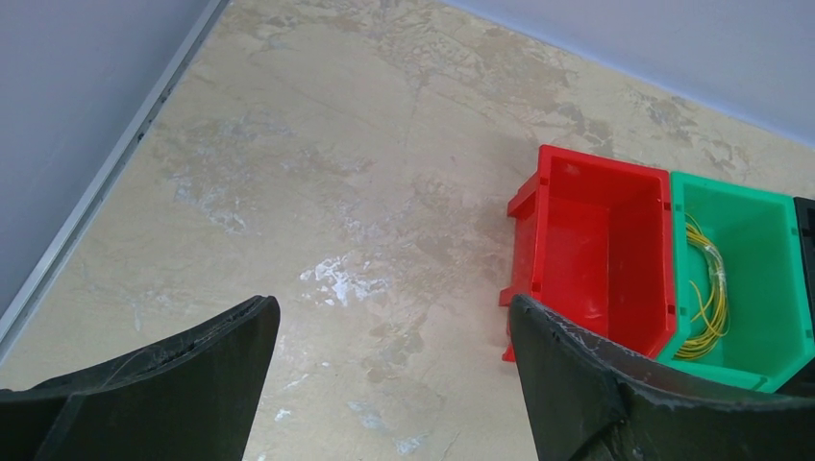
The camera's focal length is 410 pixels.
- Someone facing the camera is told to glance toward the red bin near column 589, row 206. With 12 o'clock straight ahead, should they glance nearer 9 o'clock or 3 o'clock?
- 9 o'clock.
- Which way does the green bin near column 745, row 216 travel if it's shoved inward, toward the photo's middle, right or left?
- Left.
